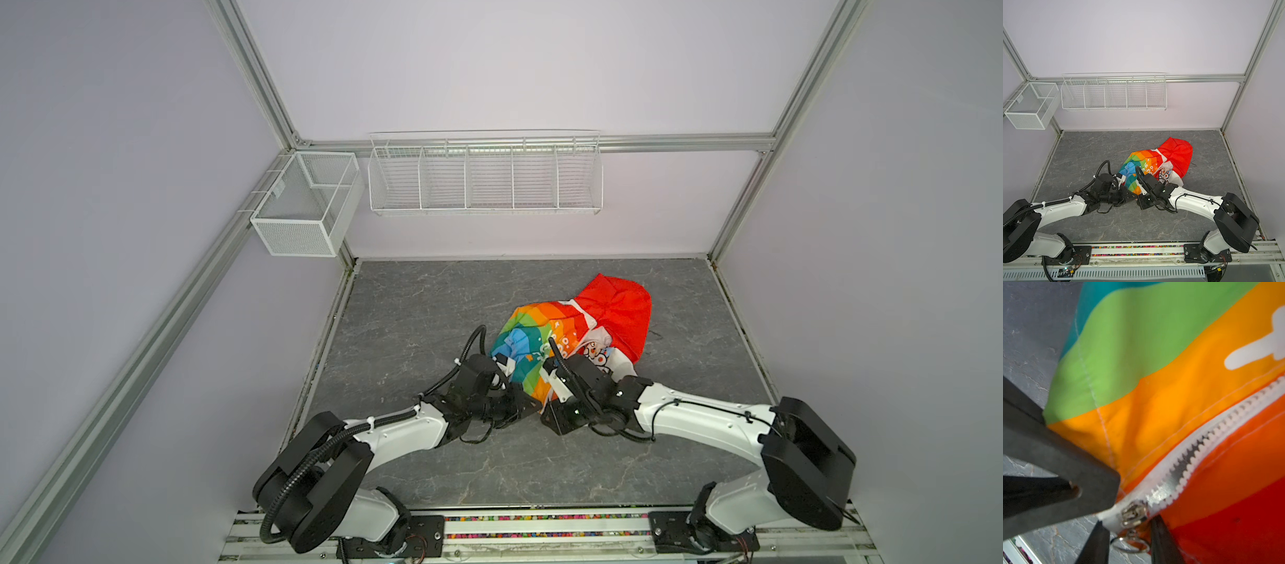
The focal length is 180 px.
Does the spot at (1043, 539) fall at a range of less than 40 cm from the camera? -> Yes.
Could you work out the distance between the spot at (1150, 393) and the small metal slider seen at (1134, 514)? -> About 5.1 cm.
Camera-to-small metal slider seen at (1134, 514) range? -> About 7.9 cm.
What's the z-distance of the spot at (1061, 313) from the camera? -> About 18.1 cm.
How far is the spot at (1150, 393) from me, looking through this camera? -> About 7.7 cm.
Camera distance of the spot at (1092, 325)? -> About 6.4 cm.
